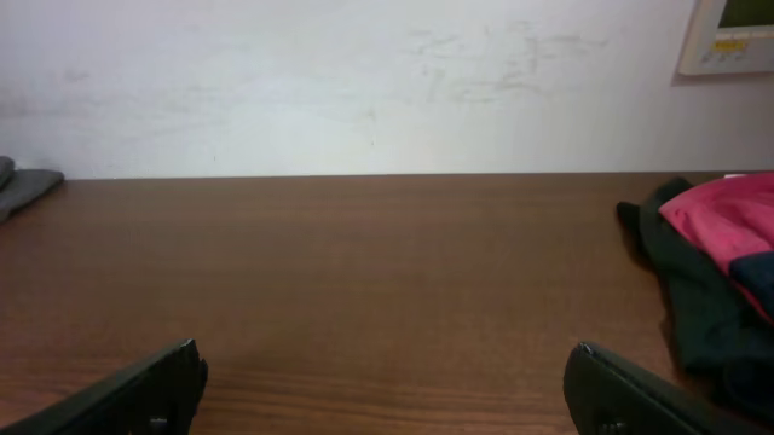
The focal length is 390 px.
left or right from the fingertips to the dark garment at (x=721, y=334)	right
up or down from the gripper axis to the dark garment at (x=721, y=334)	down
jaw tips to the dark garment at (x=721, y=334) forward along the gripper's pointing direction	0.163 meters
